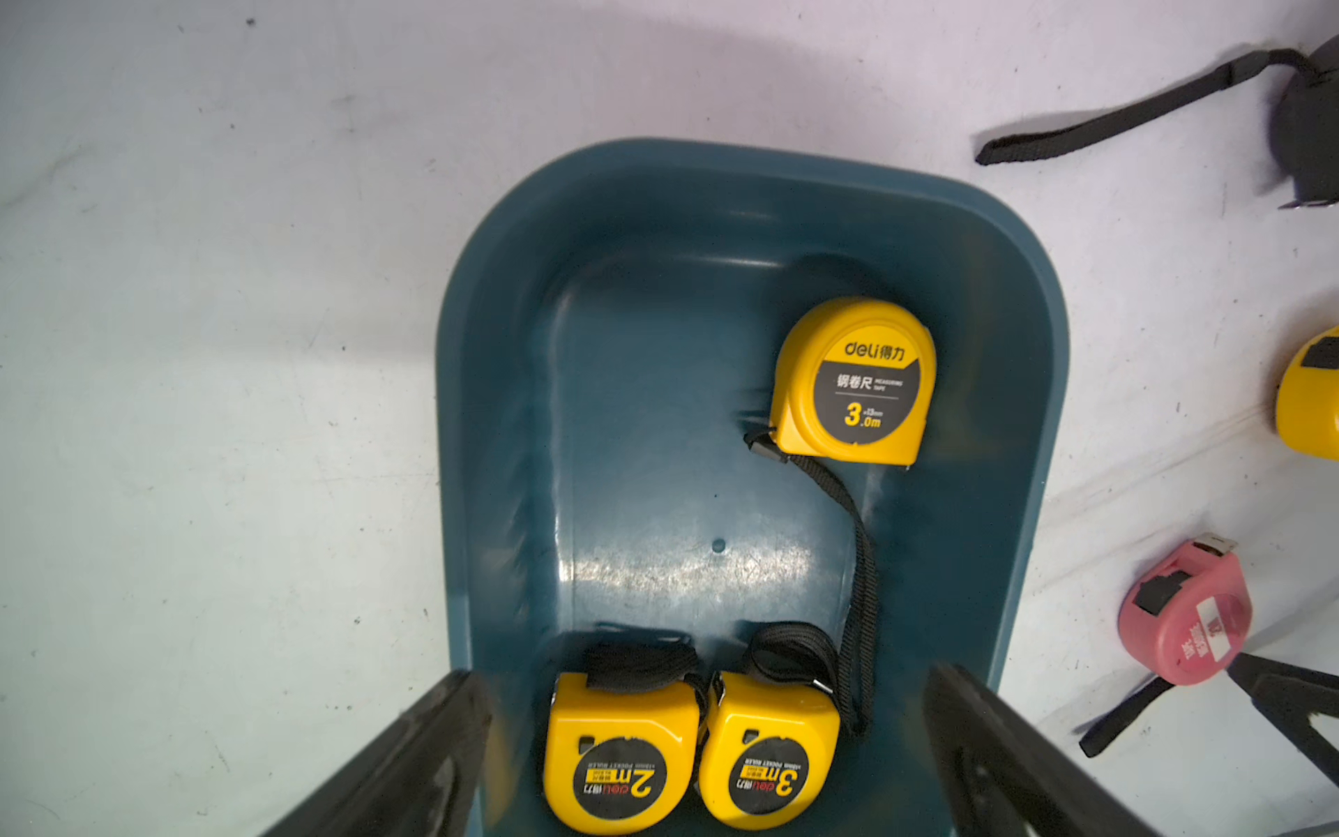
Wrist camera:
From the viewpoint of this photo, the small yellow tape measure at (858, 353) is 0.16 m away.
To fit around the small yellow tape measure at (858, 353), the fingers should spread 0.05 m.
